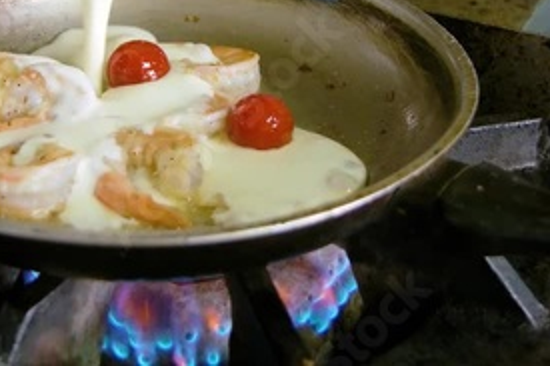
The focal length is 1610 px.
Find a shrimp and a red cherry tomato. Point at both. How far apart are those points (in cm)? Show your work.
Shrimp: pixel (19, 93), depth ≈ 64.6 cm
Red cherry tomato: pixel (261, 123), depth ≈ 63.9 cm
Gap in the image plane ≈ 9.8 cm
Depth gap = 64.6 - 63.9 = 0.7 cm
Total distance = sqrt(gap in the image plane^2 + depth gap^2) = sqrt(9.8^2 + 0.7^2) = 9.8 cm
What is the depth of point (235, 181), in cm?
62.4
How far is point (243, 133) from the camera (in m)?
0.64
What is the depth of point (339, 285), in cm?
61.4
